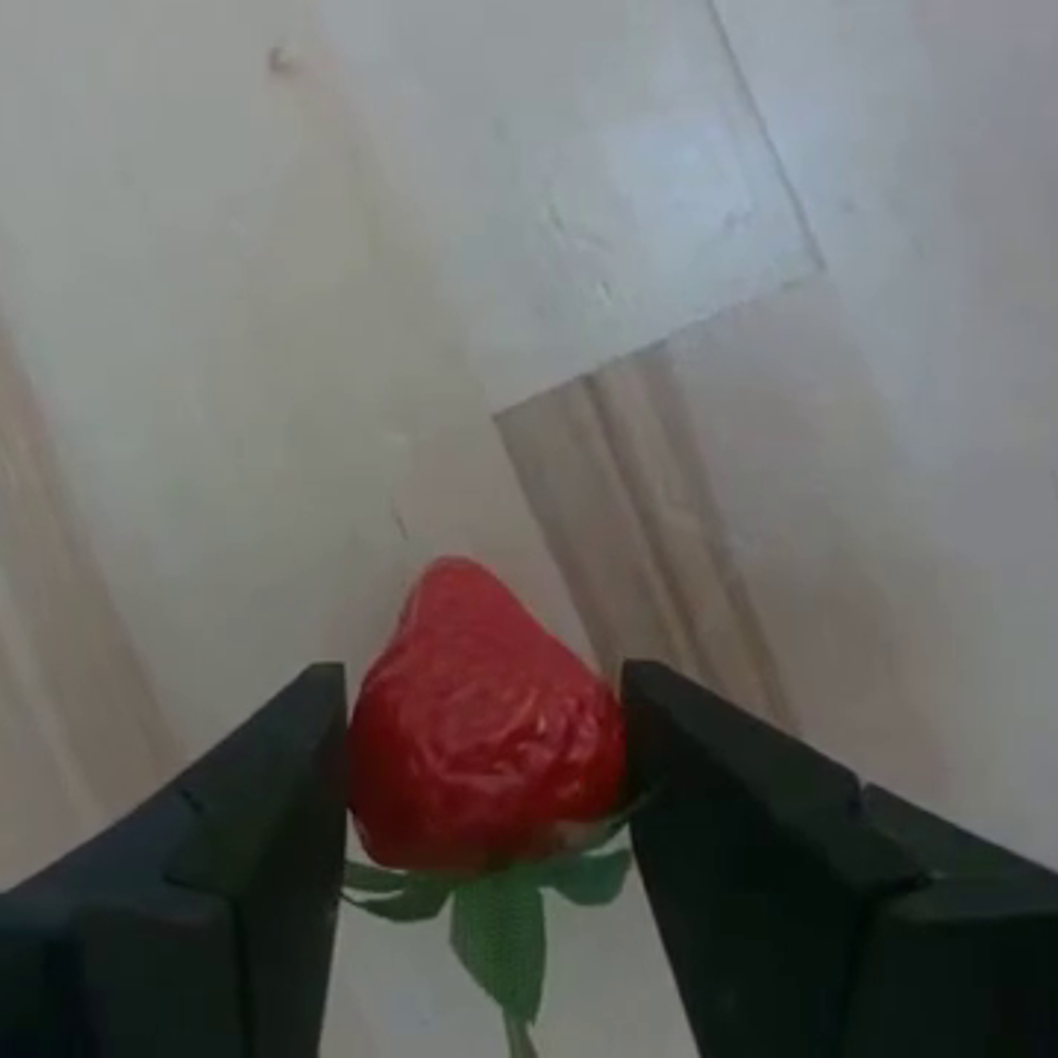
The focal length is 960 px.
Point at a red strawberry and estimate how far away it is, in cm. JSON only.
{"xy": [486, 745], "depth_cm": 9.1}
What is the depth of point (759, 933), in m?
0.072
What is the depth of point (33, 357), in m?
0.123
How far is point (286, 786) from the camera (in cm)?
7.4
